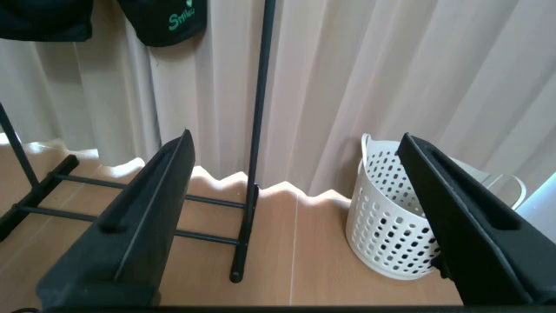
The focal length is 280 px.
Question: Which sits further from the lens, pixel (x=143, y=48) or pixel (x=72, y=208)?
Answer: Pixel (x=72, y=208).

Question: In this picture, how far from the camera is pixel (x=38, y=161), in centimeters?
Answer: 111.6 centimeters.

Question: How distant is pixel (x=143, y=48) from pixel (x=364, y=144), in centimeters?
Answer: 71.6 centimeters.

